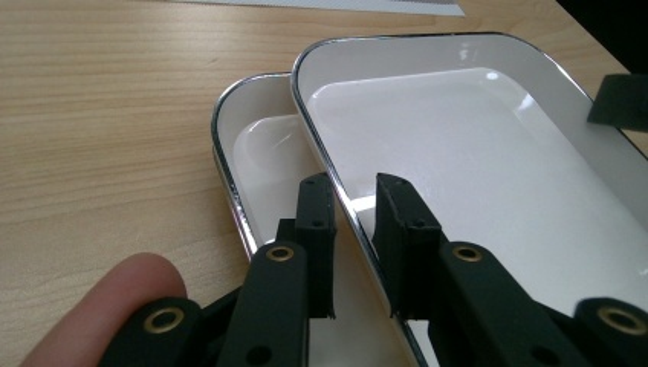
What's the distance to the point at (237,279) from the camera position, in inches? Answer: 4.6 in
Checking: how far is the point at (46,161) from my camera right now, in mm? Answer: 119 mm
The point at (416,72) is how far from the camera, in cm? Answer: 18.8 cm
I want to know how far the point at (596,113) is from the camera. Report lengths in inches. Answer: 6.2 in
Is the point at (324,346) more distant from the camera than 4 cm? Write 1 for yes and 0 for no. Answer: 1
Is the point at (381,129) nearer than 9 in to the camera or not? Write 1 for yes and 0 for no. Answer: 1
